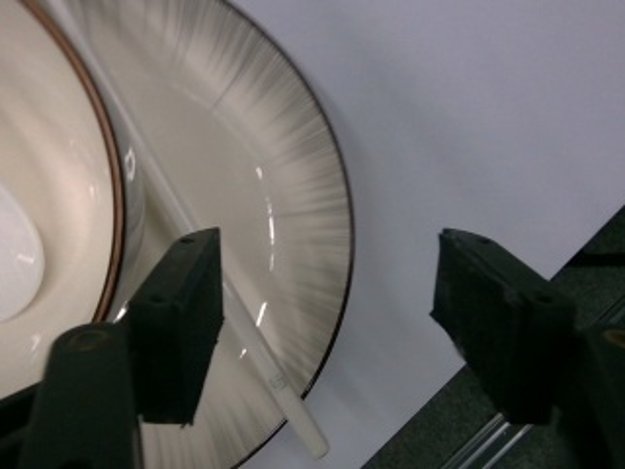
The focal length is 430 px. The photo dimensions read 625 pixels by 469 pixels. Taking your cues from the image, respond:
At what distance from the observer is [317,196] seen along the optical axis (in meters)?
0.149

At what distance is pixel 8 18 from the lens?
3.56 inches

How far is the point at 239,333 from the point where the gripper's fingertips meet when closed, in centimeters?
3.9

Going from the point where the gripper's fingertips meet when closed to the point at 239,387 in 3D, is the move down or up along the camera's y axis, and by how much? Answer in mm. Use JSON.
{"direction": "down", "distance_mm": 47}

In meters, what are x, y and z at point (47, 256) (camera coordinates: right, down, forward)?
(-0.084, 0.007, 0.130)

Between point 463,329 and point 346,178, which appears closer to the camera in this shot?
point 463,329

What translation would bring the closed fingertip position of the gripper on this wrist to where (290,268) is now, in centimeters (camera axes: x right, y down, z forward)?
(-1.2, 0.4, 4.3)

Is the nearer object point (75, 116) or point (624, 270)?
point (75, 116)

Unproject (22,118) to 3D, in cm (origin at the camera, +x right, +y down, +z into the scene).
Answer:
(-9.1, -3.7, 12.8)

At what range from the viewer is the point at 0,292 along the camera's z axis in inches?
4.97

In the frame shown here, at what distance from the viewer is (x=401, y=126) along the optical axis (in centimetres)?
17.6

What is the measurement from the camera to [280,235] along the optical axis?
0.511 ft

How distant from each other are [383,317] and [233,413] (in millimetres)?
71

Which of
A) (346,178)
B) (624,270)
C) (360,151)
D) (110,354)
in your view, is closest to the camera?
(110,354)

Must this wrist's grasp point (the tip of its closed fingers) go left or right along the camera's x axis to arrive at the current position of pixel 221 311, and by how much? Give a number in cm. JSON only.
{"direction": "left", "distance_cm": 2.5}

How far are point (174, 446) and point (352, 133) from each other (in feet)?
0.445

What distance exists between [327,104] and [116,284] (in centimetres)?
11.9

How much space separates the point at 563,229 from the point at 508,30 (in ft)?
0.296

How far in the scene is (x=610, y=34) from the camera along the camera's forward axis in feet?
0.634

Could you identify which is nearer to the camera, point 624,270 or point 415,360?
point 415,360

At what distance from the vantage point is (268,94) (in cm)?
14.3

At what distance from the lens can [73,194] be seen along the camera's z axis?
0.134 meters

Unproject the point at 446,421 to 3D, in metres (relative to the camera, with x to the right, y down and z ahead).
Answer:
(0.259, 0.363, 0.831)

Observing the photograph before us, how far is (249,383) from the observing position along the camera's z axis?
152mm

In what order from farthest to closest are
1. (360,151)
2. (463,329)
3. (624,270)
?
(624,270) > (360,151) > (463,329)

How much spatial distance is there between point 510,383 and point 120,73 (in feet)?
0.477

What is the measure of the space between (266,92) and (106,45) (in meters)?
0.055
